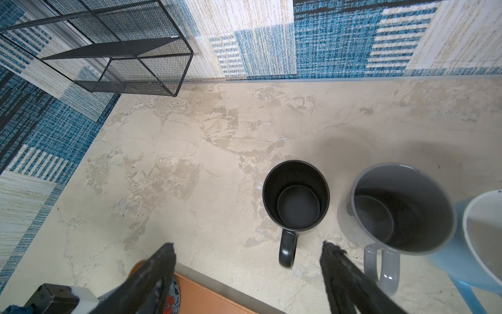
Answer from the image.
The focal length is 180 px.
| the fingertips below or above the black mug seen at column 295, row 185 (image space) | below |
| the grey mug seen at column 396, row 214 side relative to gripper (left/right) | right |
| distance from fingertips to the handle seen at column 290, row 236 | 13.6 centimeters |
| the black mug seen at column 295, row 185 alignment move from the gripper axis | 8.6 centimeters to the right, 9.8 centimeters down |
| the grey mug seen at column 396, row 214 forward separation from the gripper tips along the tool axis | 12.1 centimeters |
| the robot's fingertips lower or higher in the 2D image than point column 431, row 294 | higher |
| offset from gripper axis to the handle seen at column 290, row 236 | 5.3 centimeters to the right, 9.0 centimeters down |
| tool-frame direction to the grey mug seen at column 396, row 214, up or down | down |
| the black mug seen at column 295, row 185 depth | 31.1 centimeters |
